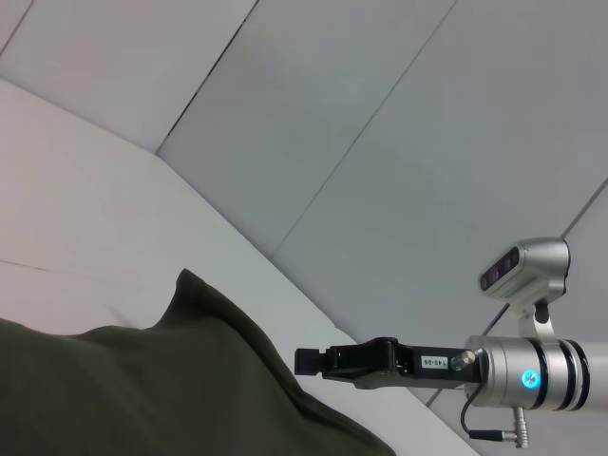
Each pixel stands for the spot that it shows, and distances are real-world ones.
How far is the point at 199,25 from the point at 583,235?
76.0 cm

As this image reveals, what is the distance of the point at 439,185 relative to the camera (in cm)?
92.8

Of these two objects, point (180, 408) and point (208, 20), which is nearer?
point (180, 408)

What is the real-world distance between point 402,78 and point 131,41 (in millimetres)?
478

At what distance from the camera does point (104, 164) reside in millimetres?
886

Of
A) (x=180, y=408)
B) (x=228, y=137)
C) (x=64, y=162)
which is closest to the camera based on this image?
(x=180, y=408)

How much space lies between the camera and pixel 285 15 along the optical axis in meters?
1.117

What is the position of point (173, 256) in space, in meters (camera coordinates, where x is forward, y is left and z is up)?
(0.718, 0.154, -0.030)

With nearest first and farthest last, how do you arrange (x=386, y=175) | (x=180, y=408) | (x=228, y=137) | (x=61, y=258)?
1. (x=180, y=408)
2. (x=61, y=258)
3. (x=386, y=175)
4. (x=228, y=137)

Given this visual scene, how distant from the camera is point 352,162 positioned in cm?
100.7

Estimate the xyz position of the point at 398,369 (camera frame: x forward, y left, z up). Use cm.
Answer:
(48.8, -8.5, -11.6)

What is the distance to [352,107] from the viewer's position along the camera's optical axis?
1.024m

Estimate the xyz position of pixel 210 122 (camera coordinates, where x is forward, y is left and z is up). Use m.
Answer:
(1.165, 0.175, 0.221)

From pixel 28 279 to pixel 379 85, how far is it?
2.372 ft

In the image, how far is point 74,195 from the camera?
2.240 feet

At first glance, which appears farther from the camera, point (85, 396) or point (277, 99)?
point (277, 99)

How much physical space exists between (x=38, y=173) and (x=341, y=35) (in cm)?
61.2

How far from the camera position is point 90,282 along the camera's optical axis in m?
0.506

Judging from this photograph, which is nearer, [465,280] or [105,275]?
[105,275]

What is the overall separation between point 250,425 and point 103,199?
15.80 inches

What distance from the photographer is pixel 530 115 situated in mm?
881

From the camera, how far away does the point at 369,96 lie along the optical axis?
101.3cm

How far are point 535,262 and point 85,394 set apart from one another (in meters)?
0.355
